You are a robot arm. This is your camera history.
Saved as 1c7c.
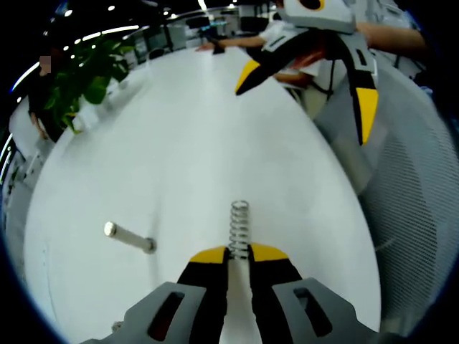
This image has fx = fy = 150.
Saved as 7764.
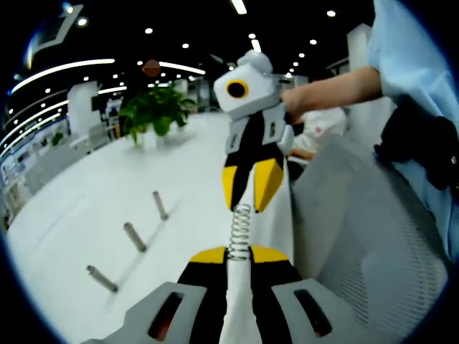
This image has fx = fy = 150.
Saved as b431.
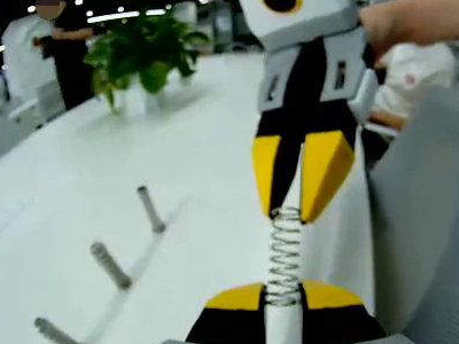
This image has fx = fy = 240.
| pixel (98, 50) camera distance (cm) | 57.5 |
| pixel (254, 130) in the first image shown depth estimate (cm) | 20.3 |
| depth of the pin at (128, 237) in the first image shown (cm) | 9.1 |
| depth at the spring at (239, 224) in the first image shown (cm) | 12.9 |
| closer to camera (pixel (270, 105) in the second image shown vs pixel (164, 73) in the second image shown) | pixel (270, 105) in the second image shown |
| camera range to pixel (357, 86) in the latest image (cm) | 11.5 |
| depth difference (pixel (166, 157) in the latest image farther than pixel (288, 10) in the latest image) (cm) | 28.0 |
